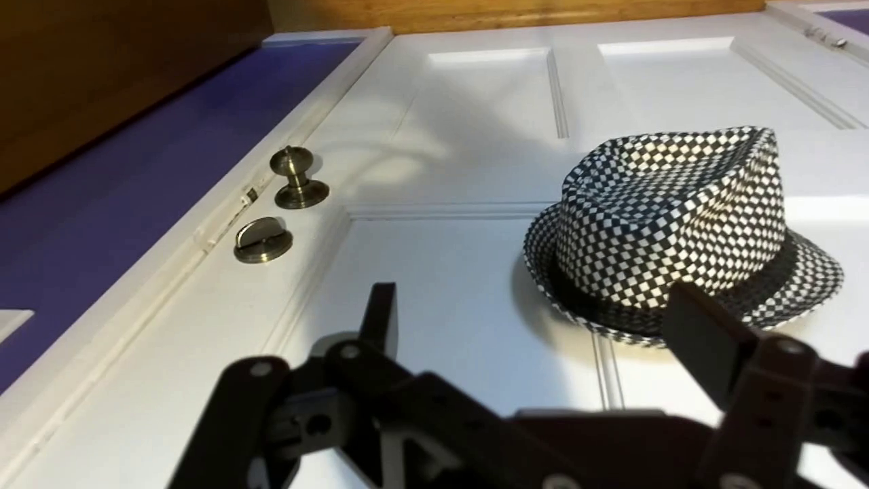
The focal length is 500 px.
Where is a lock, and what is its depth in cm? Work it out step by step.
Position in the image: (263, 242)
Edge pixels: (234, 255), (286, 229)
Size in pixels = sqrt((286 - 234)^2 + (255 - 229)^2) = 58 px
True size: about 6.1 cm
Depth = focal length * true size / size in pixels = 500 * 6.1 / 58 = 52.6 cm
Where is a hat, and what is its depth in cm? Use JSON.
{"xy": [671, 216], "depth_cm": 35.9}
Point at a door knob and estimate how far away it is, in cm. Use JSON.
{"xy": [296, 176], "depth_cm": 61.6}
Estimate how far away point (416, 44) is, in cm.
130.6
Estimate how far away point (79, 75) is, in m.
0.789
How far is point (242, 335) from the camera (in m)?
0.445
